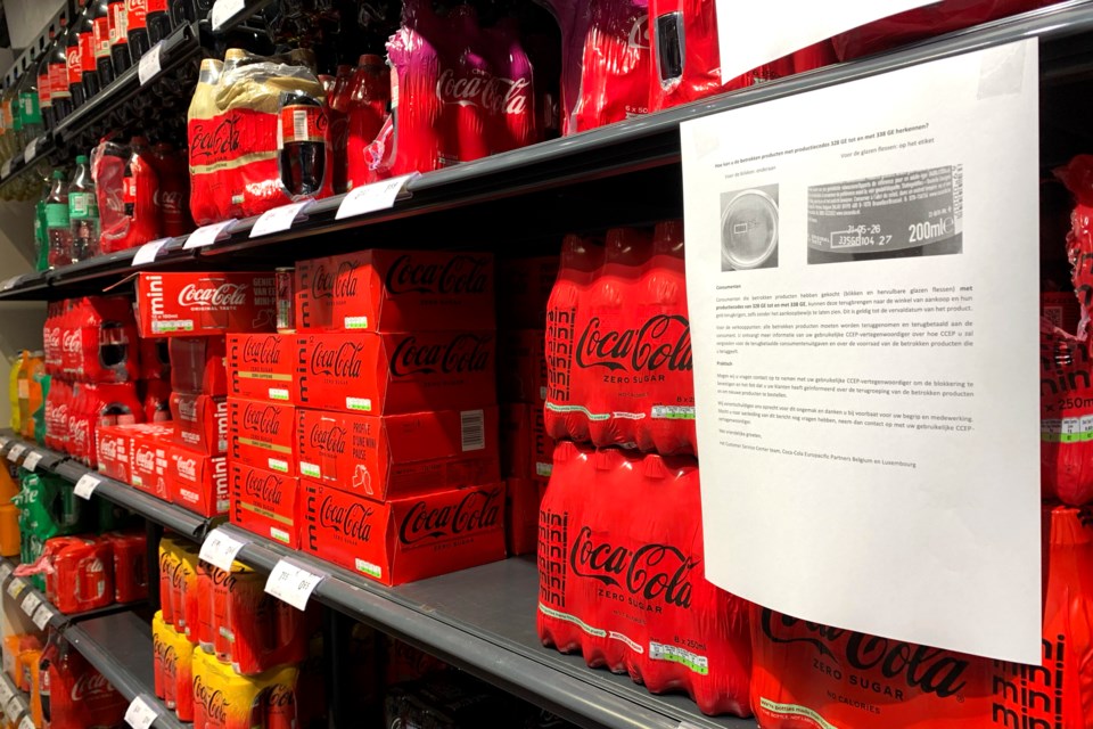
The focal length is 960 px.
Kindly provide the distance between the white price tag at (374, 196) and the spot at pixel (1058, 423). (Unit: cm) Best guess: 58.9 cm.
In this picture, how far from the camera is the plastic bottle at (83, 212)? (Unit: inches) Its depth is about 66.7 in.
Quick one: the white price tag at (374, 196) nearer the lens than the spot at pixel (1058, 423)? Nope
